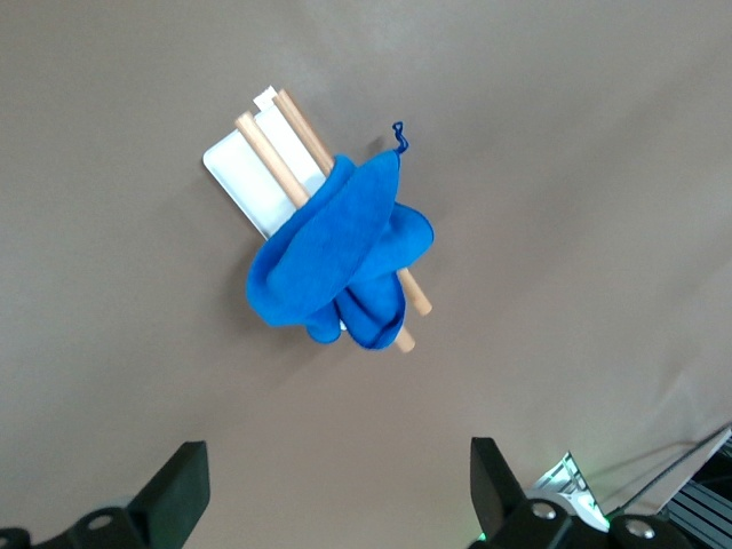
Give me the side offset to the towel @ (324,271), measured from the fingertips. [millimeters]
25 mm left.

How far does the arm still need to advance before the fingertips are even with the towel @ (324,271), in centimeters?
19 cm.

